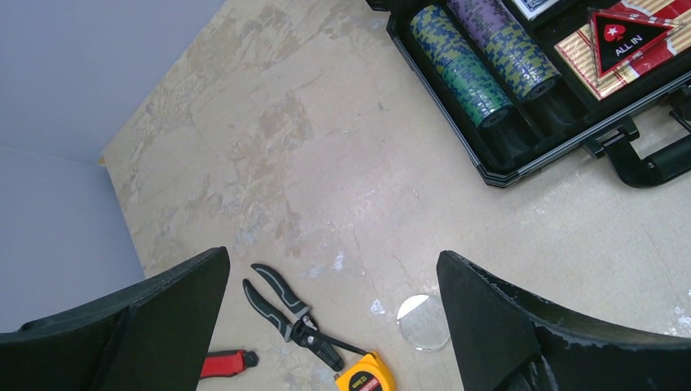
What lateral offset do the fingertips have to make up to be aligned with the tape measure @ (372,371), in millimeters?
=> 32 mm to the right.
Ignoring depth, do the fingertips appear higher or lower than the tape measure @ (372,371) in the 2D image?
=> Higher.
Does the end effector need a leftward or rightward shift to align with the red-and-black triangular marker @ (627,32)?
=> Right.
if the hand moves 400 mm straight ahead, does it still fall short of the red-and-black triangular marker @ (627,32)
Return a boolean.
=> False
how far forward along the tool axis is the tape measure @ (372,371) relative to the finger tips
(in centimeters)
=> 3 cm.
